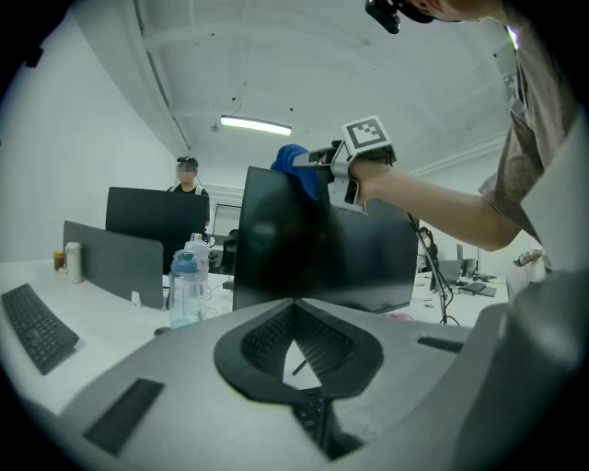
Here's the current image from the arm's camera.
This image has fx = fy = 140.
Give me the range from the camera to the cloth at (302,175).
29.3 centimeters.
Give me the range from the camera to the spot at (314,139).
283.3 centimeters.
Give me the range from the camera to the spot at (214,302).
51.4 centimeters.
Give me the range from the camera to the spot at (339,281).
32.9 centimeters.
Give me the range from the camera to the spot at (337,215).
32.8 centimeters.
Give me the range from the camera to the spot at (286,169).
29.5 centimeters.
